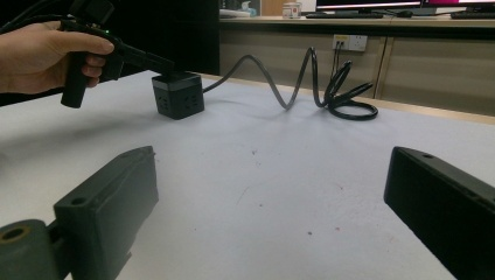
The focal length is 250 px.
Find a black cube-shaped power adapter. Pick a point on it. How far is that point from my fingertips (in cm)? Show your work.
Where the fingertips would meet: at (267, 154), depth ≈ 11.2 cm
Black cube-shaped power adapter: at (178, 86), depth ≈ 36.1 cm
Ahead = object depth - fingertip depth = 36.1 - 11.2 = 24.9 cm
Right of the fingertips ≈ -10.7 cm
Down from the fingertips ≈ -8.2 cm
Total distance = √(ahead² + right² + down²) = √(24.9² + (-10.7)² + (-8.2)²) = 28.3 cm
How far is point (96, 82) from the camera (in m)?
0.342
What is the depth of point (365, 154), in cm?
28.2
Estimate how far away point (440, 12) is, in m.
1.282
